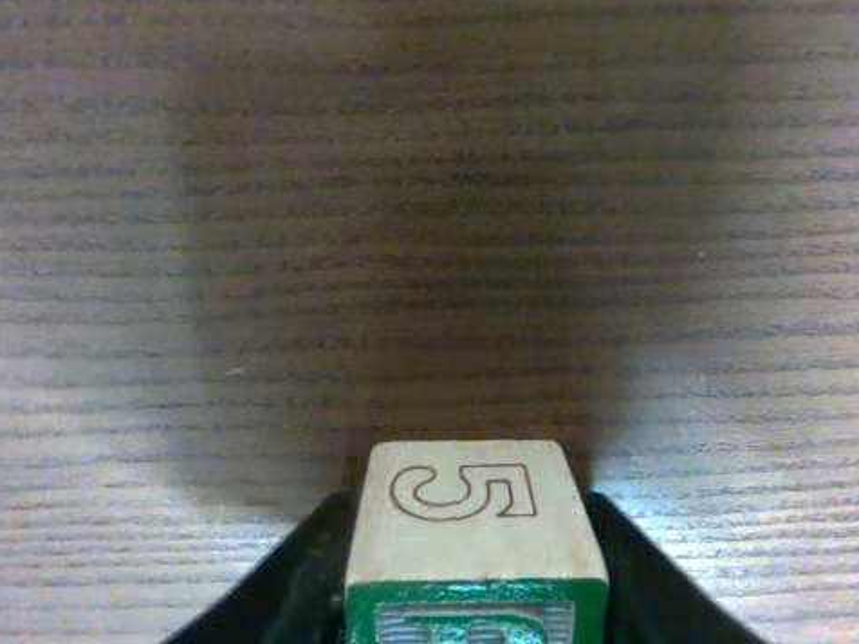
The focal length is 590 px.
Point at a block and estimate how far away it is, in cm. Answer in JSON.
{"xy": [475, 554], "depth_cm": 6.9}
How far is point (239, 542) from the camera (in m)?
0.10
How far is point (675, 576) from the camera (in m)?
0.07
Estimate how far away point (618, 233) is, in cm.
8.3
